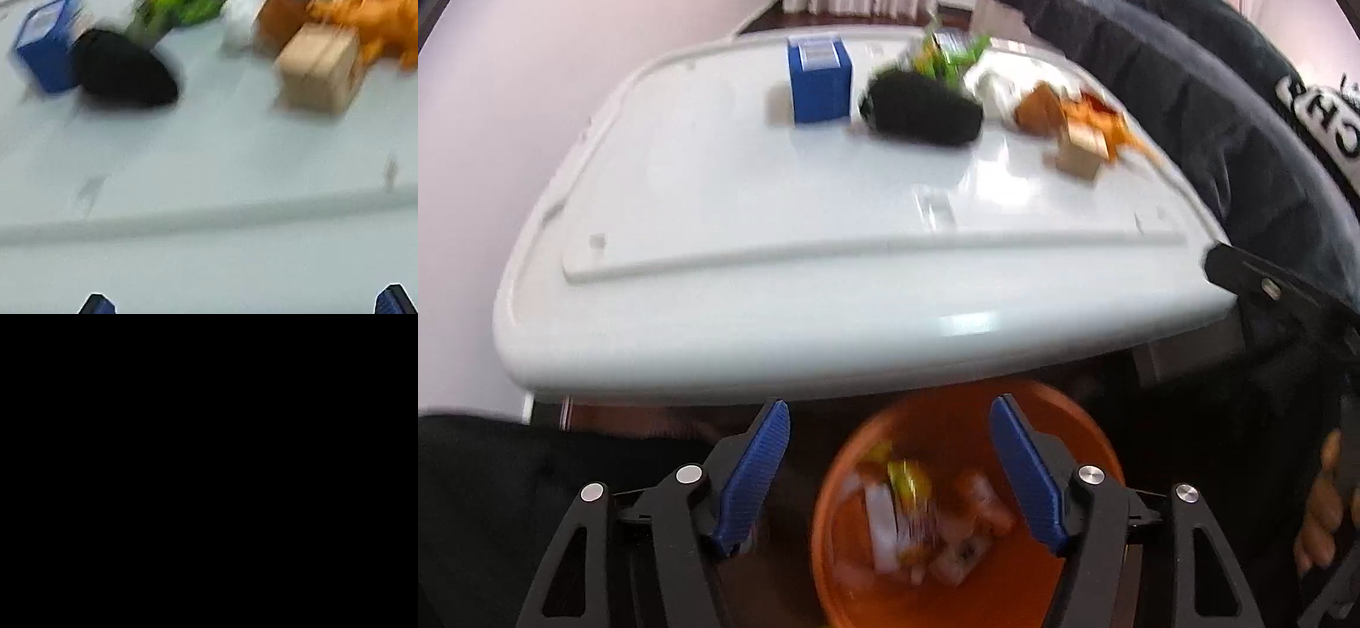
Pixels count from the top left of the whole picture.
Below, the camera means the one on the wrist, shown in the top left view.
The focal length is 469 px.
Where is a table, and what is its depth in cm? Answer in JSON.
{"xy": [241, 204], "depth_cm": 23.2}
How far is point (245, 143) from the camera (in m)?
0.263
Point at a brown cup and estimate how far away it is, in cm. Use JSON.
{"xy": [289, 3], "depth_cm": 27.6}
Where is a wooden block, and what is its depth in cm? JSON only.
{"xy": [319, 71], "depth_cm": 23.9}
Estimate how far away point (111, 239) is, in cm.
24.2
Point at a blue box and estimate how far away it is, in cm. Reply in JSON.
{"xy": [47, 36], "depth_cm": 31.8}
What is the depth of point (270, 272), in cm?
20.6
